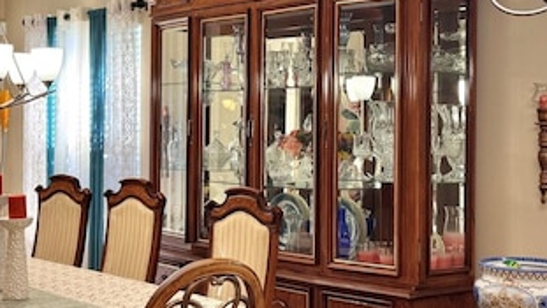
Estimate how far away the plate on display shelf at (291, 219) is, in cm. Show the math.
Edges: (287, 191), (302, 254)
Physical size ≈ 30.6 cm
Apparent size = √((302 − 287)² + (254 − 191)²) = 65 px
Focal length ≈ 980 px
Depth = focal length × physical size / apparent size = 980 × 30.6 / 65 = 461.4 cm
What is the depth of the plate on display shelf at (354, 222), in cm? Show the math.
Edges: (350, 197), (350, 251)
Physical size ≈ 23.6 cm
Apparent size = 251 − 197 = 54 px
Depth = focal length × physical size / apparent size = 980 × 23.6 / 54 = 428.3 cm
